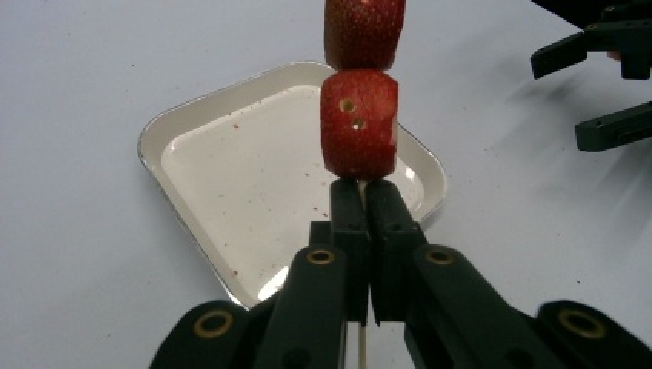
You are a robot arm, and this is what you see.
direction to move the white foil-rimmed tray at column 229, row 148 to reach the fruit at column 359, row 103, left or right: right
Judged by distance to the camera, the white foil-rimmed tray at column 229, row 148 versus the fruit at column 359, row 103 is farther.
